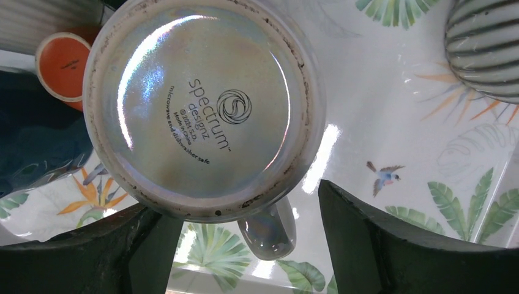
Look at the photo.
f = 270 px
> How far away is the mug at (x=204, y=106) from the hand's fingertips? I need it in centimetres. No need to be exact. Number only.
7
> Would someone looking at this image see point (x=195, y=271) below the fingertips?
Yes
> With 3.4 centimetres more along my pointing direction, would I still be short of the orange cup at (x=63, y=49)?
Yes
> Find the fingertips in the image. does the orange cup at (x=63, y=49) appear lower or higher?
Higher
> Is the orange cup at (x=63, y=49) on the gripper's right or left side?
left
